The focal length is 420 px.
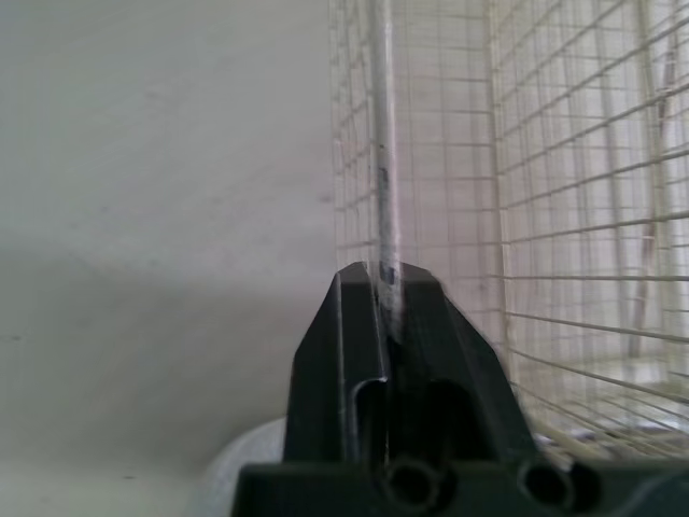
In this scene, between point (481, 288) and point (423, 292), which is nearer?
point (423, 292)

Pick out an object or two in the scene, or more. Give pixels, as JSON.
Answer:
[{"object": "wire basket", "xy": [559, 215]}]

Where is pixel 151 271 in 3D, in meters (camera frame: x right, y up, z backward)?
(-0.079, -0.005, -0.170)

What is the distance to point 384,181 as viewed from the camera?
6.9 cm

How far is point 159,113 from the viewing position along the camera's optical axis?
0.562 feet

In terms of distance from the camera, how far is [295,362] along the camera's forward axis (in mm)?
65

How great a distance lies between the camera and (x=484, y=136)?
0.194 m

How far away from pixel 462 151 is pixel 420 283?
0.134 m

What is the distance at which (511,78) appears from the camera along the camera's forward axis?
0.646 feet

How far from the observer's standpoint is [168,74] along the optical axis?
17.2 cm

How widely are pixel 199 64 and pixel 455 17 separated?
118 mm

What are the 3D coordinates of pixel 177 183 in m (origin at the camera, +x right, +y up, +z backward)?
(-0.070, 0.031, -0.172)

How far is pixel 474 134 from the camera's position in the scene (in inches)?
7.62

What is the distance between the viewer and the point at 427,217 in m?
0.188
